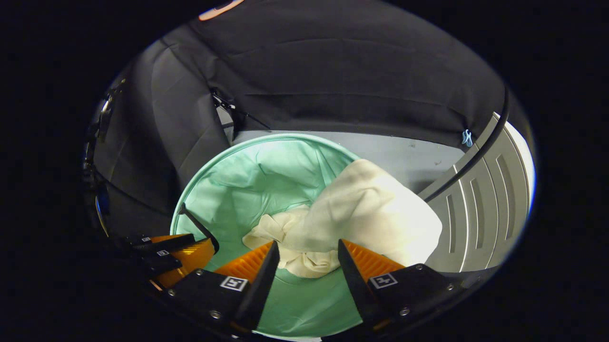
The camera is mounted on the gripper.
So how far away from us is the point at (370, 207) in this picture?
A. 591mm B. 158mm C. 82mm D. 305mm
B. 158mm
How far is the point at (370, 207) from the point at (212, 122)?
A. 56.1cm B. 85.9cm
B. 85.9cm
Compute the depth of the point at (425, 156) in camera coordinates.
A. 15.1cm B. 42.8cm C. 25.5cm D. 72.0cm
D. 72.0cm
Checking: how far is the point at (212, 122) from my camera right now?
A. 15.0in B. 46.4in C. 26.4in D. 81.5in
C. 26.4in
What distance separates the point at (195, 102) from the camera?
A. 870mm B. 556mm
B. 556mm
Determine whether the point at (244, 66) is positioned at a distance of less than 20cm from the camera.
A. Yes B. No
B. No
